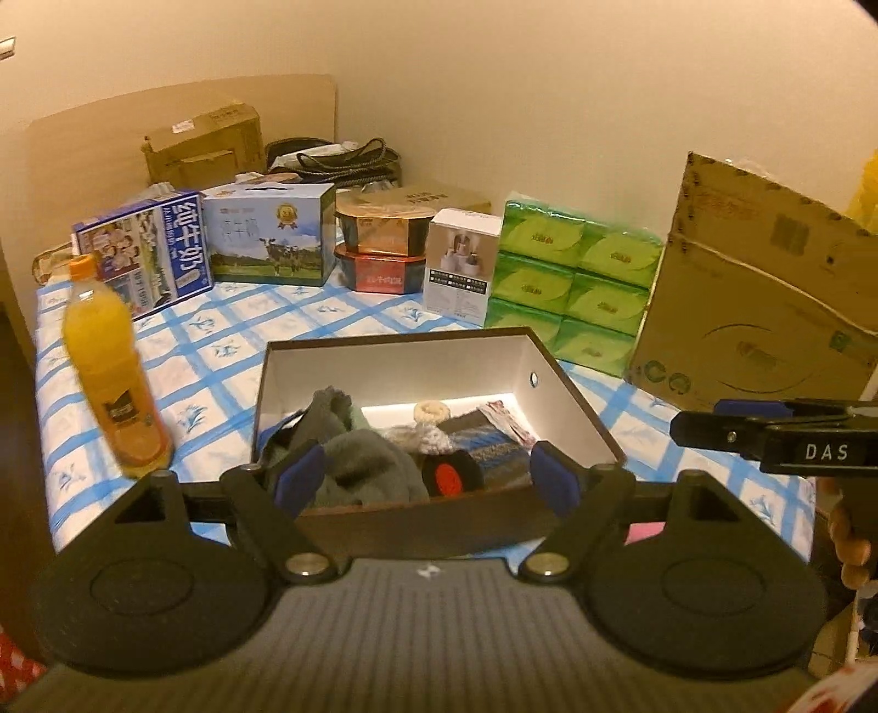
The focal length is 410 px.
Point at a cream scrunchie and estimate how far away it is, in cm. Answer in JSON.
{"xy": [431, 410], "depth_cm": 55.4}
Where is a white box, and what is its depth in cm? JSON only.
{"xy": [461, 275], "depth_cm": 73.2}
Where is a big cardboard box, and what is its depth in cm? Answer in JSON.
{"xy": [768, 286], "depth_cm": 41.7}
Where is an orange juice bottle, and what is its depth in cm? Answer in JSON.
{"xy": [113, 373], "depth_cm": 33.4}
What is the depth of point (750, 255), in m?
0.425
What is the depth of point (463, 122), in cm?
126.6
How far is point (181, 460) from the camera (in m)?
0.438
